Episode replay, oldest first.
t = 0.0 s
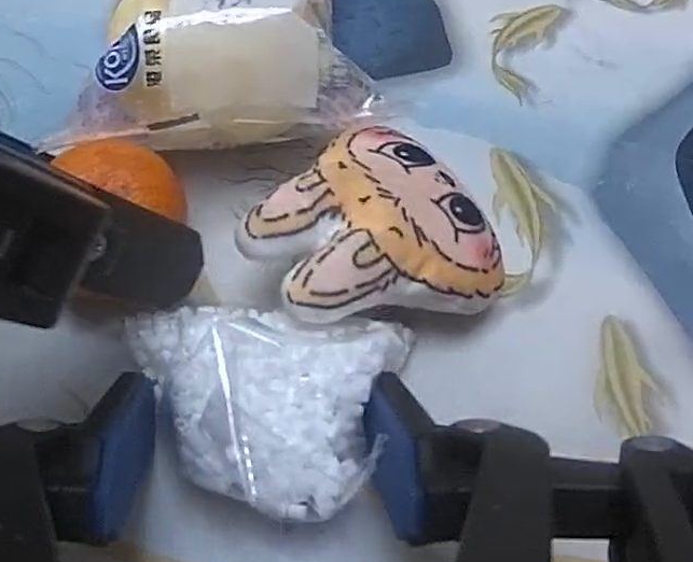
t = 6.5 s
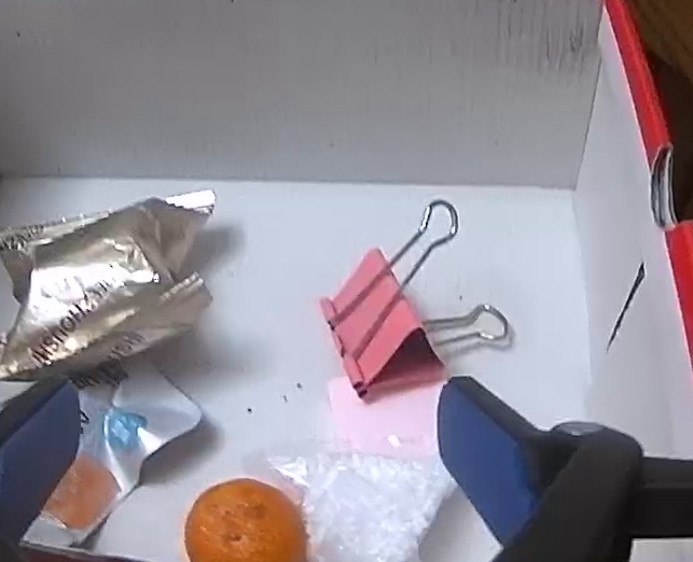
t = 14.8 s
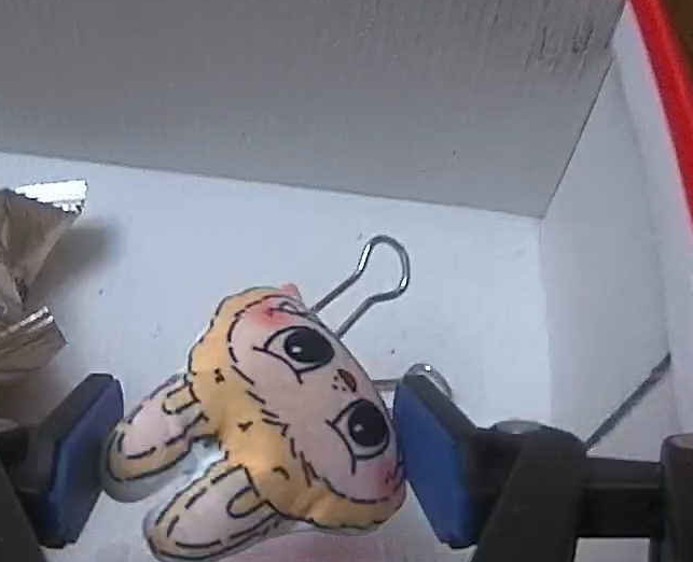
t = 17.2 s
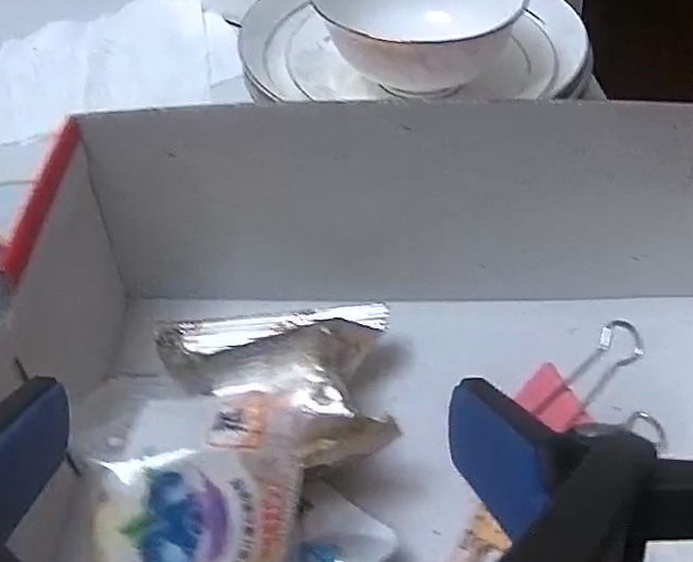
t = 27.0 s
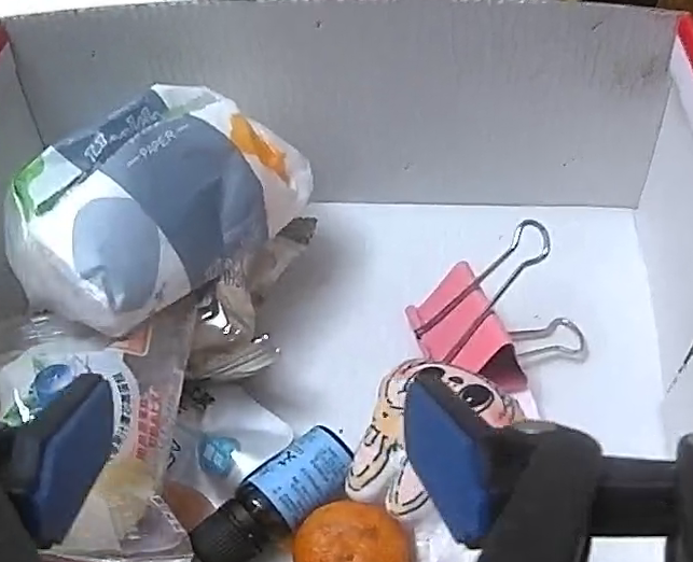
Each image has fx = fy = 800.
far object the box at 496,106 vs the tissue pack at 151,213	the box
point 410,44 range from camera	297 mm
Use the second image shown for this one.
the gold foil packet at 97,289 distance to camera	270 mm
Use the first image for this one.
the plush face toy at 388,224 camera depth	164 mm
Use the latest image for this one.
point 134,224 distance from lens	249 mm
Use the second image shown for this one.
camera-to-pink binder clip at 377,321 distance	278 mm
